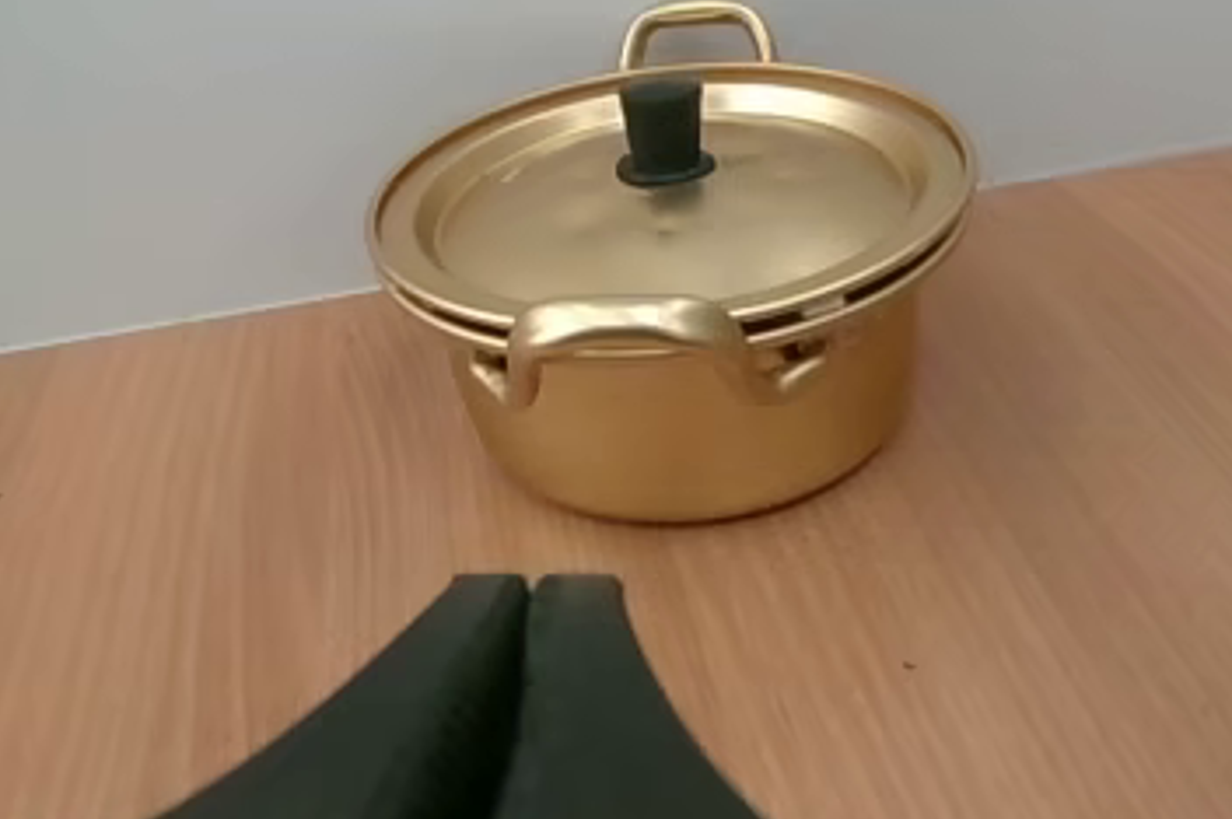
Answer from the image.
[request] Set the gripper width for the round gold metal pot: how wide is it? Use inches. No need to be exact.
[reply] ~6in
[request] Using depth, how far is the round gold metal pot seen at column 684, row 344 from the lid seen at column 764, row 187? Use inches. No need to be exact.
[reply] ~3in
